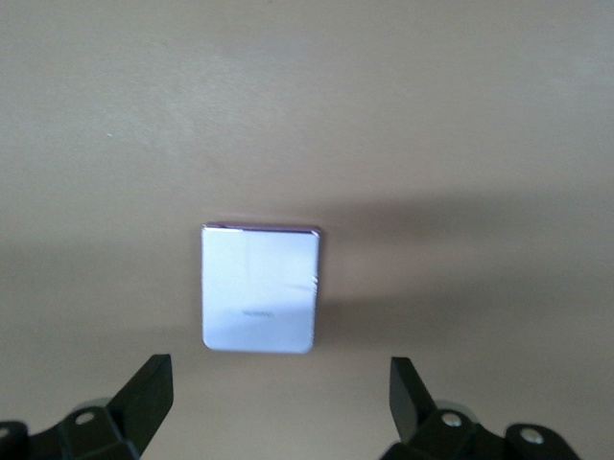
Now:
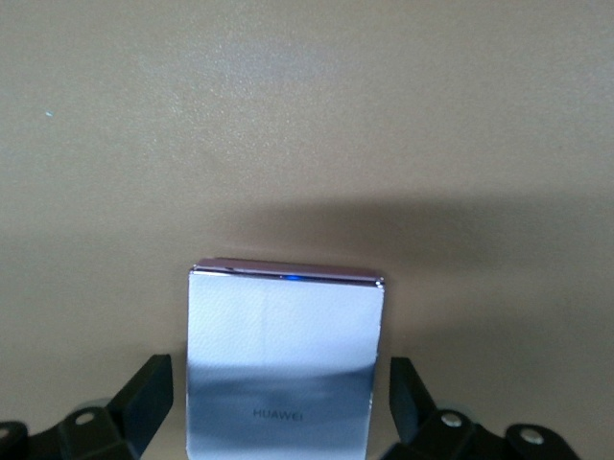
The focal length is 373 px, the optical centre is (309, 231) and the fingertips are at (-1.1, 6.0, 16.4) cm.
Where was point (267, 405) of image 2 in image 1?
[252, 310]
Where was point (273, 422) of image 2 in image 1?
[256, 321]
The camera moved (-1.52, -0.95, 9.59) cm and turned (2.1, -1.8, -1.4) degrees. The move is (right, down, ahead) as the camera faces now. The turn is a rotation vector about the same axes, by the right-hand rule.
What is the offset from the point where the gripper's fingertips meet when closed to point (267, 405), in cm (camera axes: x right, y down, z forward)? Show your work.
Match in image 1: (252, 310)
Lens distortion: small
Corrected for the turn = (252, 310) rotated by (-2.1, 1.8, 1.4) degrees = (261, 323)
Shift in y = 323 − 405 = -82 px
Pixels from centre = 323 − 231 = 92 px
Depth = (focal length × move down − pixels from centre × move ahead) / shift = (373 × (-0.95) − 92 × 9.59) / (-82) = (-354.35 − 882.28) / (-82) = -1236.63 / (-82) = 15.1 cm
Right of the camera = (x − centre x) × depth / focal length = (267 − 309) × 15.1 / 373 = -1.7 cm
Down from the camera = (y − centre y) × depth / focal length = (405 − 231) × 15.1 / 373 = 7.0 cm
Offset = (right, down, depth) − fingertips = (-1.7, 7.0, 15.1) − (-1.1, 6.0, 16.4) = (-0.6, 1.0, -1.3) cm
Between the fingers? yes
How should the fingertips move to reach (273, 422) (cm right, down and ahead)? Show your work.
Match in image 1: (256, 321)
Lens distortion: small
Corrected for the turn = (256, 321) rotated by (-2.1, 1.8, 1.4) degrees = (265, 334)
Shift in y = 334 − 422 = -88 px
Pixels from centre = 334 − 231 = 103 px
Depth = (focal length × move down − pixels from centre × move ahead) / shift = (373 × (-0.95) − 103 × 9.59) / (-88) = (-354.35 − 987.77) / (-88) = -1342.12 / (-88) = 15.3 cm
Right of the camera = (x − centre x) × depth / focal length = (273 − 309) × 15.3 / 373 = -1.5 cm
Down from the camera = (y − centre y) × depth / focal length = (422 − 231) × 15.3 / 373 = 7.8 cm
Offset = (right, down, depth) − fingertips = (-1.5, 7.8, 15.3) − (-1.1, 6.0, 16.4) = (-0.4, 1.8, -1.1) cm
Between the fingers? maybe
